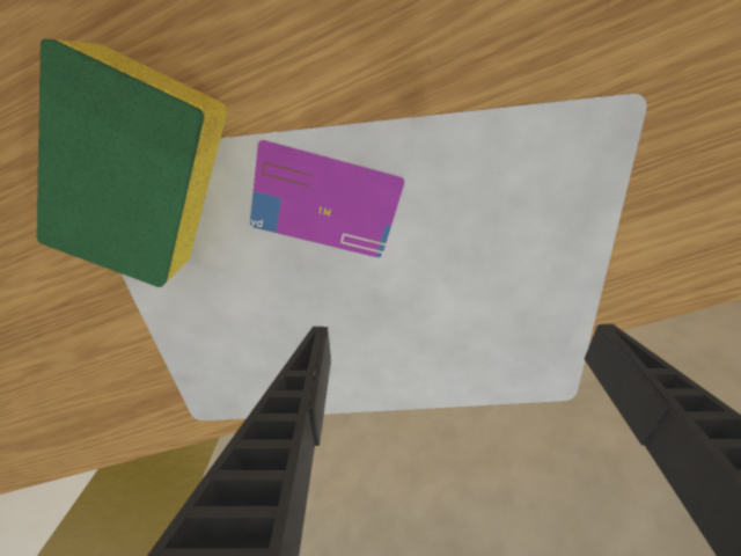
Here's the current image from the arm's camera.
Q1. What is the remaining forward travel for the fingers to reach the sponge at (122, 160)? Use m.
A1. 0.078 m

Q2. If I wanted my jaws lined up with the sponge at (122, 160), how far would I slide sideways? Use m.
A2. left 0.152 m

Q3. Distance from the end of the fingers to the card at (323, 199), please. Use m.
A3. 0.128 m

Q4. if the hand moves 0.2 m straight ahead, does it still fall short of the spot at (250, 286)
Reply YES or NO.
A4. NO

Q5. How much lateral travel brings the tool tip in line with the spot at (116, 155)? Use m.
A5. left 0.154 m

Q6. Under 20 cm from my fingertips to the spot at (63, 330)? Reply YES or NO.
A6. NO

